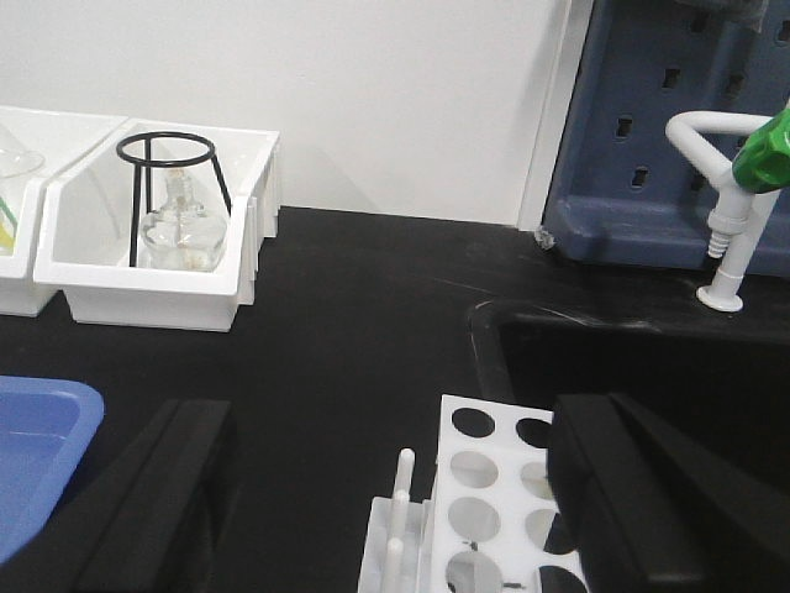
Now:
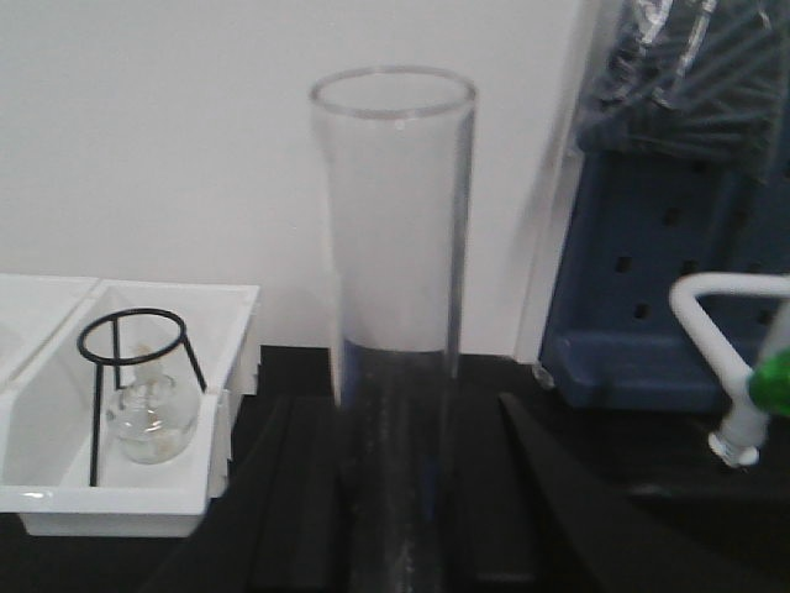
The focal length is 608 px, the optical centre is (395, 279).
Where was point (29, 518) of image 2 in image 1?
[75, 298]
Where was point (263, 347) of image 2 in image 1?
[282, 206]
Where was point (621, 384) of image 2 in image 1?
[617, 236]
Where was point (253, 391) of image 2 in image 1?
[273, 233]
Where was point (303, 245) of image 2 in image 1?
[321, 104]
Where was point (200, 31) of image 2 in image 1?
out of view
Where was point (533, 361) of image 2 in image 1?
[535, 228]
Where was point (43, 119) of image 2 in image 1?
out of view
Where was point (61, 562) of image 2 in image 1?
[101, 341]
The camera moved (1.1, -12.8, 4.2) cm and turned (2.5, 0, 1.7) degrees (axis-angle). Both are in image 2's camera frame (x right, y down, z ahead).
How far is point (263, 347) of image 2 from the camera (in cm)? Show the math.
In image 1: (282, 206)
Lens distortion: small
Corrected for the turn = (282, 206) rotated by (-2.5, 0, -1.7) degrees = (281, 236)
Disparity in y = 236 - 347 = -111 px
Pixels from centre = 236 - 279 = -43 px
Depth = (focal length * move down - pixels from centre * move ahead) / disparity = (608 * (-12.8) - (-43) * 4.2) / (-111) = (-7782.4 - (-180.6)) / (-111) = -7601.8 / (-111) = 68.5 cm
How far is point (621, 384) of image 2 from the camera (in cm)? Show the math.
In image 1: (617, 236)
Lens distortion: small
Corrected for the turn = (617, 236) rotated by (-2.5, 0, -1.7) degrees = (615, 256)
Disparity in y = 256 - 384 = -128 px
Pixels from centre = 256 - 279 = -23 px
Depth = (focal length * move down - pixels from centre * move ahead) / disparity = (608 * (-12.8) - (-23) * 4.2) / (-128) = (-7782.4 - (-96.6)) / (-128) = -7685.8 / (-128) = 60.0 cm
